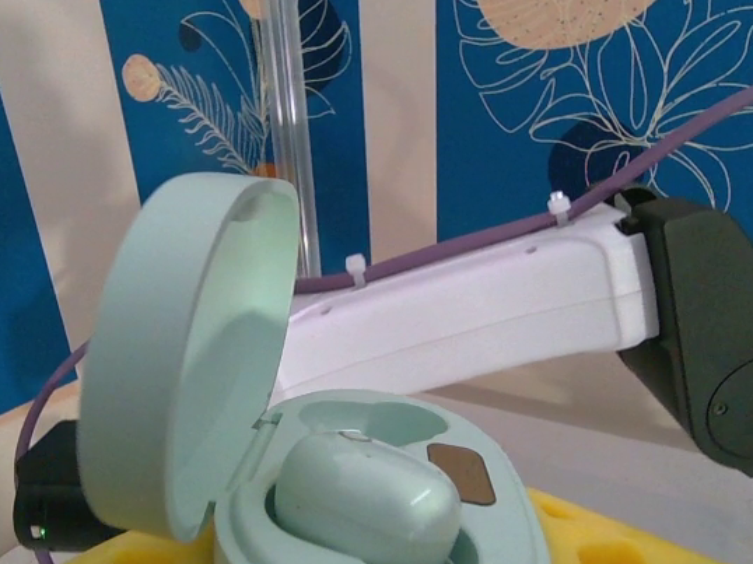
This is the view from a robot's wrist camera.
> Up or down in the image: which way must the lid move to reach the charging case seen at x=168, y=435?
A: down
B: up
A
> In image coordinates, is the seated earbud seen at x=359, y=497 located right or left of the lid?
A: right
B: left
A
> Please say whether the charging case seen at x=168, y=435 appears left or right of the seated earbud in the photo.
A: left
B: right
A
